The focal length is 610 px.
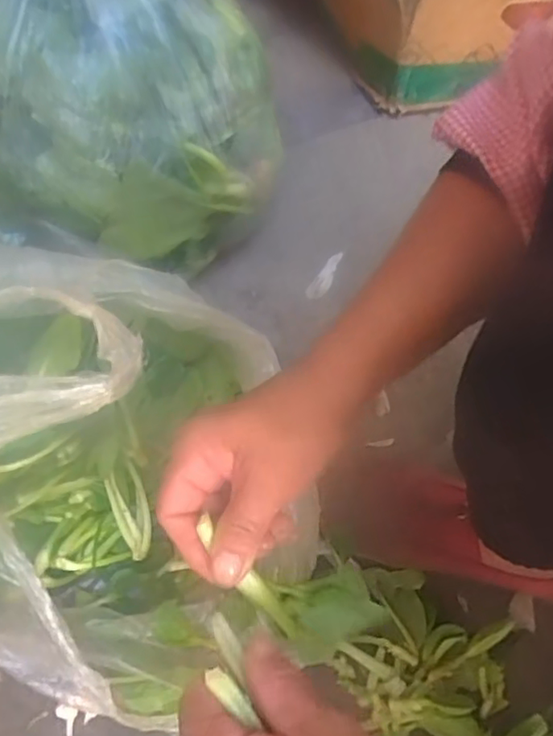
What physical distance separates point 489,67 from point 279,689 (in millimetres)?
743

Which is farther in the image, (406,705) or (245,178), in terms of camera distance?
(245,178)

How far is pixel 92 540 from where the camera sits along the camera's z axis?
18.92 inches

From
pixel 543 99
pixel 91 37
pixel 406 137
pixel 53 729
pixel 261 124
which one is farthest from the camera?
pixel 406 137

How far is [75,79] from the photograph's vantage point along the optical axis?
0.395 metres

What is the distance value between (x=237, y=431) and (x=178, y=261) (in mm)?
301

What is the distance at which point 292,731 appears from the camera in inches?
8.67

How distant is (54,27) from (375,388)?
320 millimetres

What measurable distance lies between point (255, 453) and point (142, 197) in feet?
0.888

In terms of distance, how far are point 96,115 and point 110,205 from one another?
72 mm

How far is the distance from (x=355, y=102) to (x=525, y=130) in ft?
1.744

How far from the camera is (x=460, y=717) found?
470mm

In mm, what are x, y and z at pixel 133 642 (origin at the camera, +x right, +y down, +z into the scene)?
(-102, 193, 441)

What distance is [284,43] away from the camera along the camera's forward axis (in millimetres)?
810

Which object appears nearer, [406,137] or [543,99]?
[543,99]

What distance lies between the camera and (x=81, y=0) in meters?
0.392

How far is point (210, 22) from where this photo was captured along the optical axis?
473 millimetres

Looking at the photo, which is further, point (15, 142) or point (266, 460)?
point (15, 142)

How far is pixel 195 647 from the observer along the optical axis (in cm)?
45.3

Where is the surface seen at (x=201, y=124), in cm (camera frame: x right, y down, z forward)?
(-5.9, -19.0, 46.4)

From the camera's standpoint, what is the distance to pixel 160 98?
43.6cm

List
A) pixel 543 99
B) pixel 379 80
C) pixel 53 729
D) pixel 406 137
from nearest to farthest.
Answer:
pixel 543 99
pixel 53 729
pixel 379 80
pixel 406 137

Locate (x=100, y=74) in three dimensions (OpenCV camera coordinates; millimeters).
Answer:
(-120, -201, 403)
